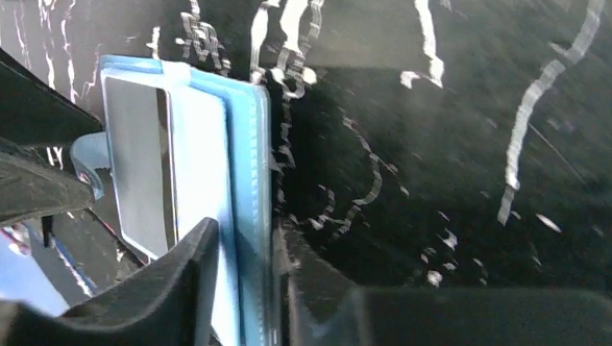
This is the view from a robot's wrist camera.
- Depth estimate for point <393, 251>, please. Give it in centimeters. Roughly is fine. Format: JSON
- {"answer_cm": 14}
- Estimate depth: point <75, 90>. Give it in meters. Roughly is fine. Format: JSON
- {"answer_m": 0.27}
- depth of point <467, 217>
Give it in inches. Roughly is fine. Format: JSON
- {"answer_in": 5}
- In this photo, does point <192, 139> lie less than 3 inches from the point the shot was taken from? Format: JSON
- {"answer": false}
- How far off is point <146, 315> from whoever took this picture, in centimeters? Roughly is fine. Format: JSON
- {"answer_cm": 7}
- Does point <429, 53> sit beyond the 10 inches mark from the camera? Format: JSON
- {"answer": false}
